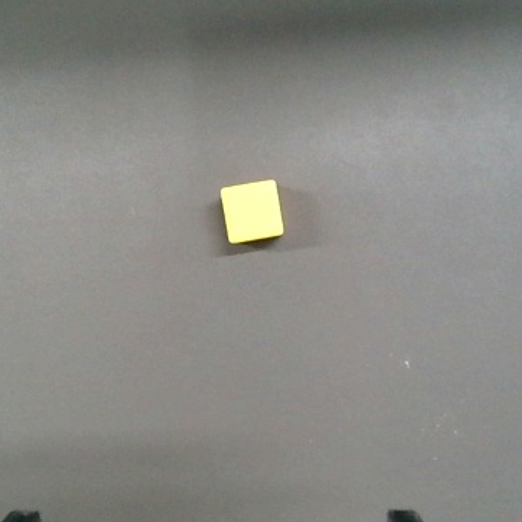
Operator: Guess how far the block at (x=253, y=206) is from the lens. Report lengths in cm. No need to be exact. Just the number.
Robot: 52
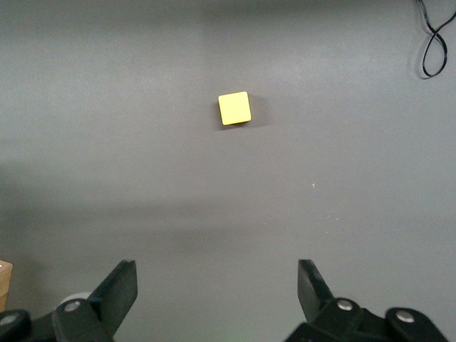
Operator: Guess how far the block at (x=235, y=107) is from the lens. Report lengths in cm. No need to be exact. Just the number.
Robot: 47
